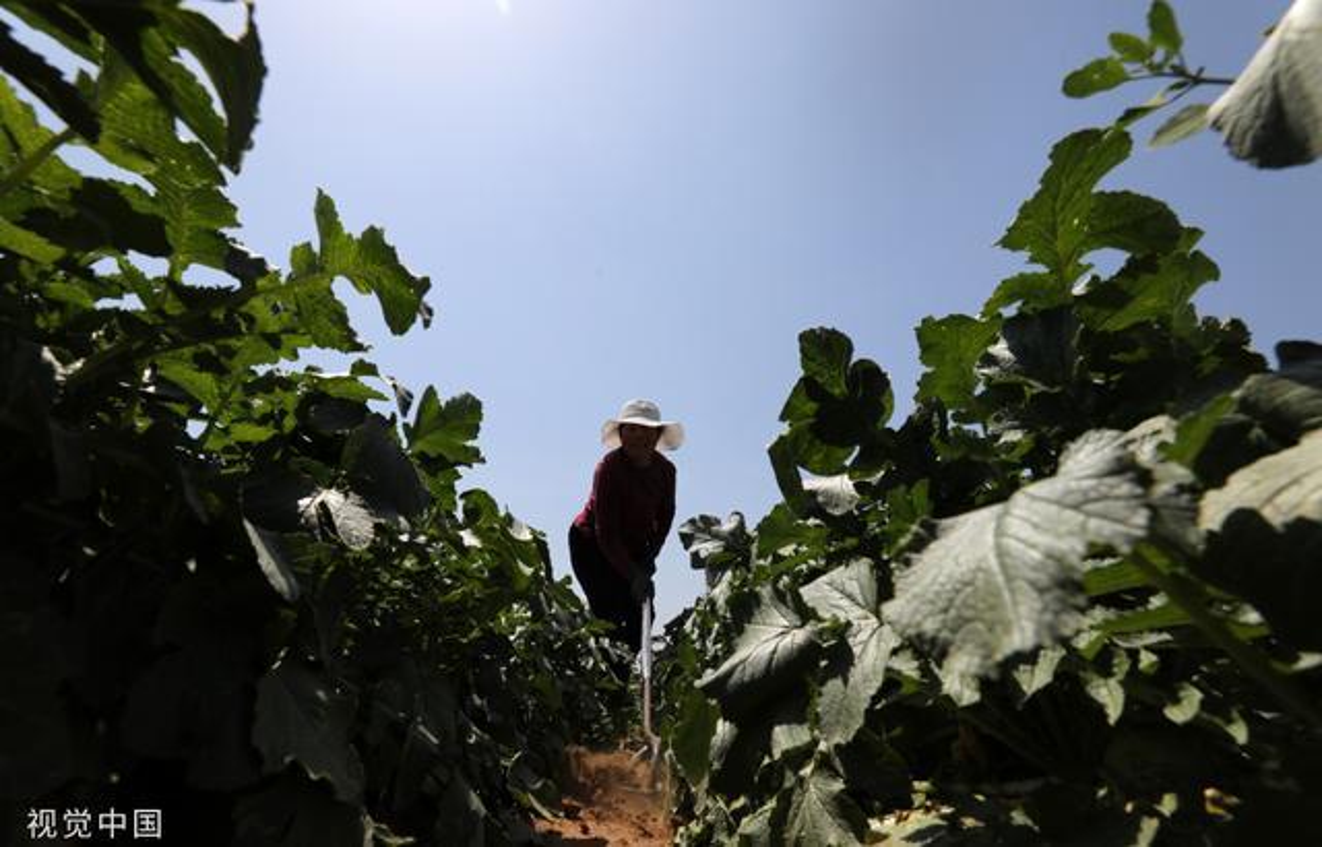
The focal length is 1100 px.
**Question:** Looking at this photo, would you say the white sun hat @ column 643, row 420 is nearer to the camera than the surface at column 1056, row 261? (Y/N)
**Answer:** N

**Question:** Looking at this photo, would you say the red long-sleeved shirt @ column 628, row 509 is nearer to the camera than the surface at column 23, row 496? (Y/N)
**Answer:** N

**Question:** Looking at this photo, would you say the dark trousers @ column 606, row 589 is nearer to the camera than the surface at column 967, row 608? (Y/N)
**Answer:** N

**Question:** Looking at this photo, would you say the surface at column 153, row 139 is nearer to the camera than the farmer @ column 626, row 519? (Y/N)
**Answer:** Y

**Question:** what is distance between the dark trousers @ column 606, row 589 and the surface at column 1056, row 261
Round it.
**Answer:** 334 centimeters

